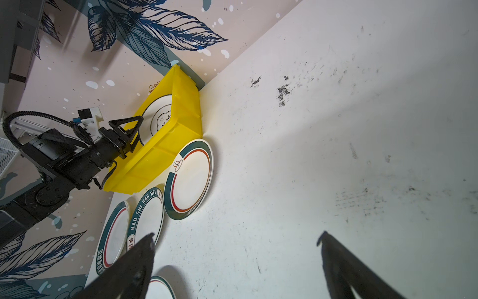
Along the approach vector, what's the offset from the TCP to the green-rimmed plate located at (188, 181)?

It's 274 millimetres.

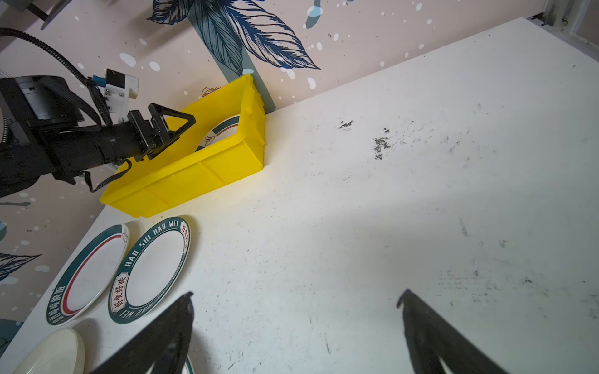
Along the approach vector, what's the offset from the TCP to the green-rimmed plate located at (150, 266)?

It's 233 millimetres.

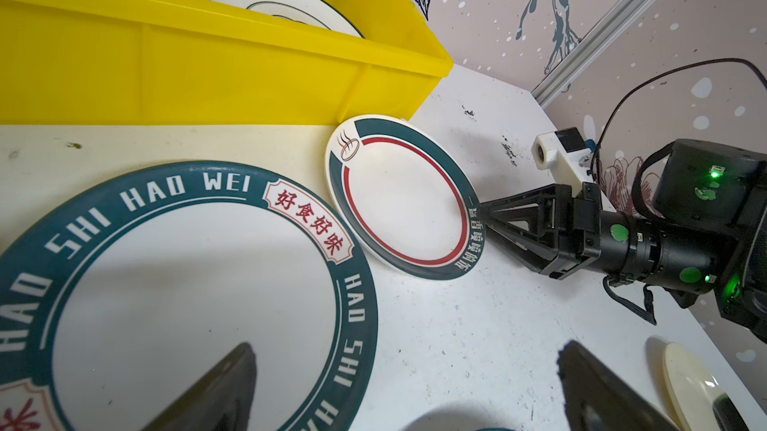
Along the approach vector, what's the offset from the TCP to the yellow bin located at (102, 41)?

It's 113 millimetres.

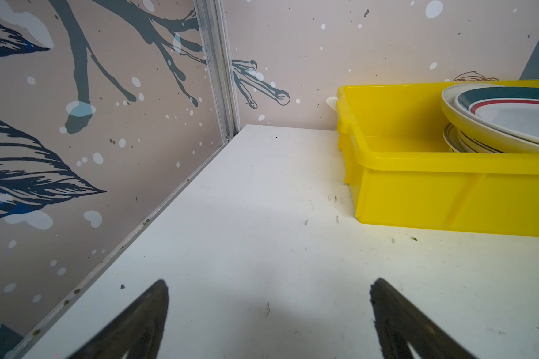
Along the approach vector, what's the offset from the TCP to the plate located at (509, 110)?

It's 250 millimetres.

